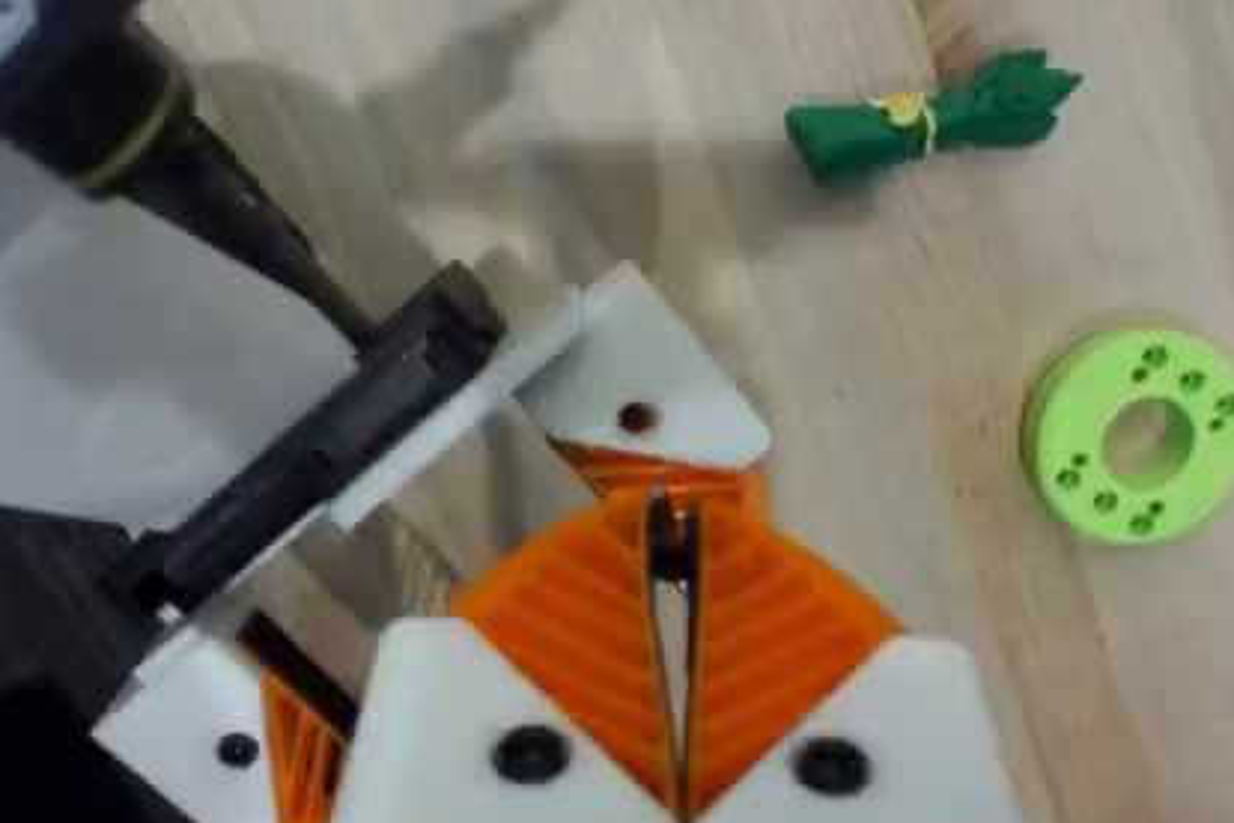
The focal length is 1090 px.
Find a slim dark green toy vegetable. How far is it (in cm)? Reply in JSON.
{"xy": [988, 111], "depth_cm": 39.1}
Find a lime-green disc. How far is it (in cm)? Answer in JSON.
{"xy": [1134, 490], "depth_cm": 43.6}
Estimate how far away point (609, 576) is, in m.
0.174
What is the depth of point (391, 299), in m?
0.416
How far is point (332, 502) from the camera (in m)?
0.236
